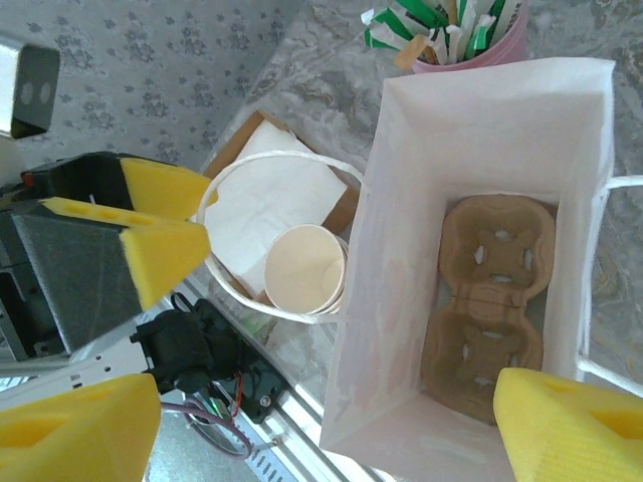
**Question:** If every pixel's x is replaced by image width minus x, does the brown cup carrier at (487, 301) then sit to the right or left of the paper cup at (306, 266)?
**Answer:** Left

**Question:** Suppose the brown cup carrier at (487, 301) leans over sideways onto the paper cup at (306, 266). Which side of the brown cup carrier at (487, 301) should be propped, right or left, camera's view?
**Answer:** Left

